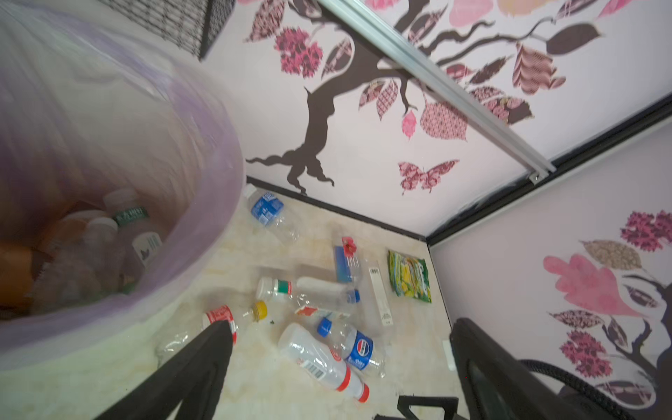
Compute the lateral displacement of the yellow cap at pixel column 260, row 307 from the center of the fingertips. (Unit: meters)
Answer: 0.138 m to the left or so.
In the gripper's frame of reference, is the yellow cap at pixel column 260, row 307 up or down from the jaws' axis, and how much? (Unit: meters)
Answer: It's 0.259 m down in the gripper's frame.
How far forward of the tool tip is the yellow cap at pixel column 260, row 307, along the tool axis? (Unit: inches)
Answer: 9.2 in along the approach axis.
